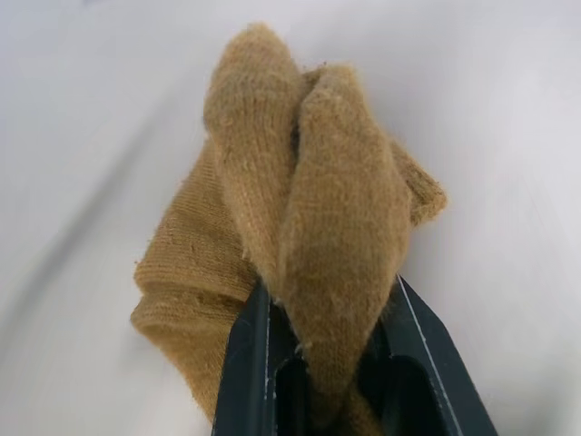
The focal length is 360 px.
- How far does the spot at (313,115) lie from the point of view of this shot (inches)? Just the number.
= 2.5
- Distance, the spot at (146,269) to the spot at (434,196) (inches)? Just the number.
= 3.0
- Can you tell if the spot at (146,269) is more than 2 inches away from the camera? (Y/N)
= Y
- What is the distance between the camera and the spot at (171,352) (inches)? Just the number.
= 3.4
- How much distance lies between the spot at (313,115) and the spot at (186,202), point to point (inches)? Just the number.
= 1.8
- Can you tell how far the spot at (91,184) is from the camera (inches)? Just the number.
= 4.7
- Tell me how far into the scene the spot at (186,202) sits, measured from the camera. (in inches) Just the number.
= 3.7
